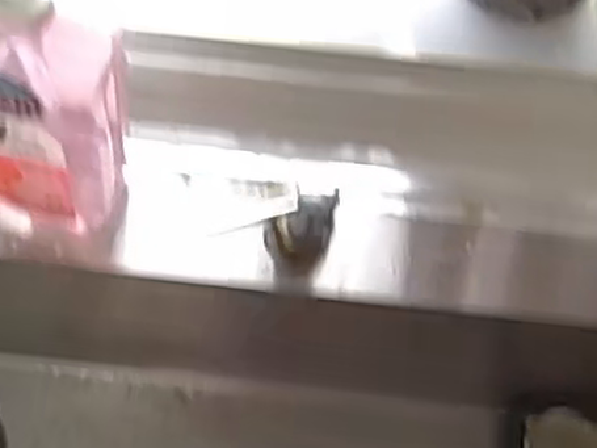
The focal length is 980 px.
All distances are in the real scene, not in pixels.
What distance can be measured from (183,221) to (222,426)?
23.7 centimetres

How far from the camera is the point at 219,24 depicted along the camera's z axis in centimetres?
79.2

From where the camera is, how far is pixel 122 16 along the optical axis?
762 millimetres

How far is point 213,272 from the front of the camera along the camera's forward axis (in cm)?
67.2

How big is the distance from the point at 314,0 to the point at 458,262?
0.300m

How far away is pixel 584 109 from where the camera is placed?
34.00 inches

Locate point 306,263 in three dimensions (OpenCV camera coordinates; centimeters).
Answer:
(0.4, 2.6, 67.9)

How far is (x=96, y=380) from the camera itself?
80.6 cm

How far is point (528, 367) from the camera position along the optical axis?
87.7 cm

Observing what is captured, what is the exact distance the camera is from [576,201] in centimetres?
88.8

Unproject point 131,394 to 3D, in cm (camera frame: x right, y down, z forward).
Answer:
(-13.8, 13.9, 80.9)

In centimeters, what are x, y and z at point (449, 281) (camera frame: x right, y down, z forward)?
(14.0, 5.2, 95.9)

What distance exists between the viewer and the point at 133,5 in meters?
0.763

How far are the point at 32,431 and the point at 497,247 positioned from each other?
44.8 cm

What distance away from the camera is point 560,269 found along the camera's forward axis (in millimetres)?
904

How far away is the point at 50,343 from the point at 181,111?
11.86 inches
